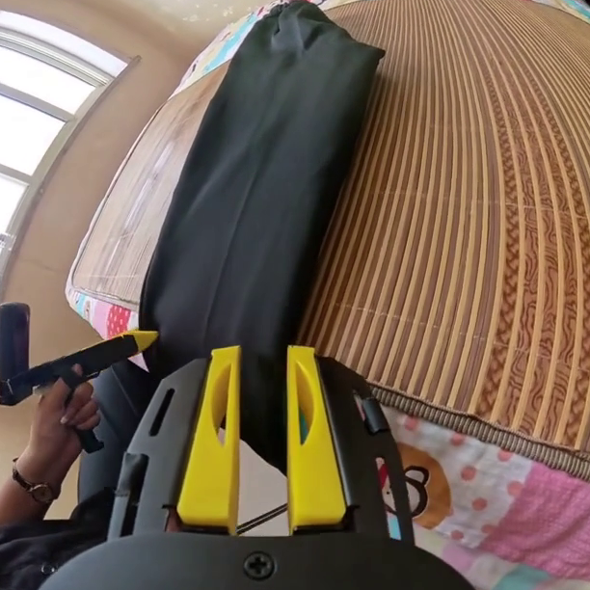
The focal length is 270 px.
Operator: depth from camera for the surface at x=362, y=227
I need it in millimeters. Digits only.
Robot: 221
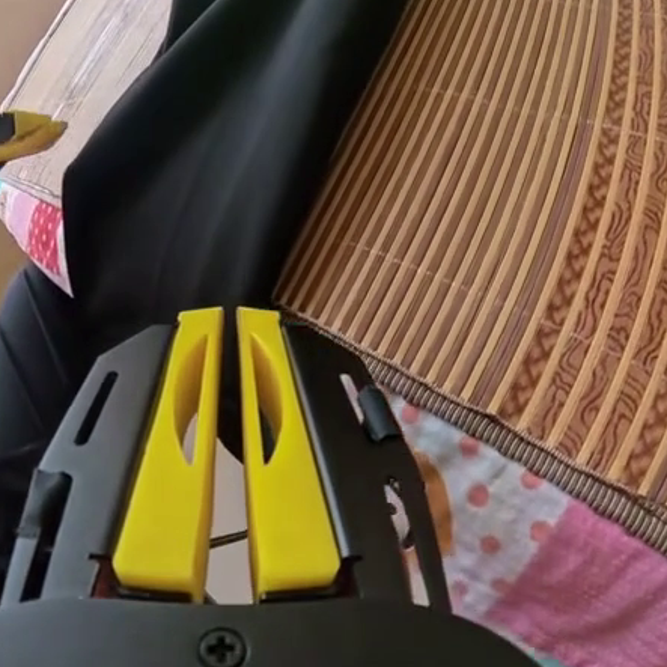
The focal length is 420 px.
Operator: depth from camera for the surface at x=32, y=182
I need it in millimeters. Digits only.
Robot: 490
